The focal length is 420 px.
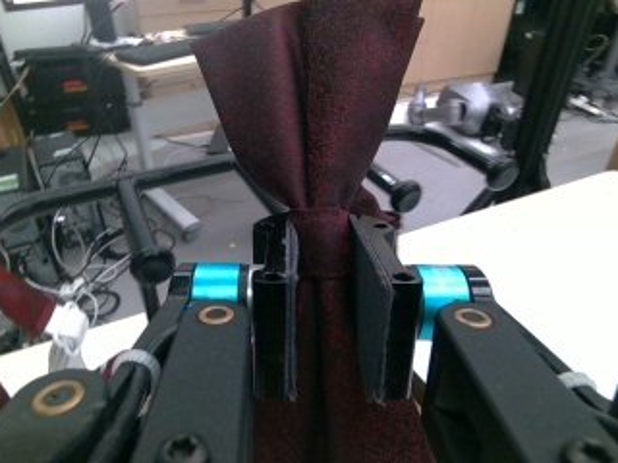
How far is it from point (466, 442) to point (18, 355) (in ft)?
1.271

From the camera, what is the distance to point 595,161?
7.241 ft

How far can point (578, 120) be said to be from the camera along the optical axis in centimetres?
271.0

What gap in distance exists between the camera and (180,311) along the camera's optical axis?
0.248 ft

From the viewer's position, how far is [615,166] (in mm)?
2028

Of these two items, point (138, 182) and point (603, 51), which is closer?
point (138, 182)

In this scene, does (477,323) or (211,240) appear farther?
(211,240)

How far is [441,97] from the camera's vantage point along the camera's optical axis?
238.8 cm

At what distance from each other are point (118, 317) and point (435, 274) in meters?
1.309

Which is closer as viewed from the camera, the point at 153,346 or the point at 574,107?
the point at 153,346

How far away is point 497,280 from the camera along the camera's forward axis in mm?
401

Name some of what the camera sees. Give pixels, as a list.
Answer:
- dark red tie (309, 107)

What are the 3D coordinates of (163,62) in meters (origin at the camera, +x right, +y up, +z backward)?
(-0.421, 0.487, -1.175)

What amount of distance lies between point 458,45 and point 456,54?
6.4cm

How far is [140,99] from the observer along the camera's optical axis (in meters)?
1.519

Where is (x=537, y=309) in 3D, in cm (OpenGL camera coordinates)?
(19.5, -6.7, -37.1)

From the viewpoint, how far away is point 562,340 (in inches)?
13.45

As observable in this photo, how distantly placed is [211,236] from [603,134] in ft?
7.646
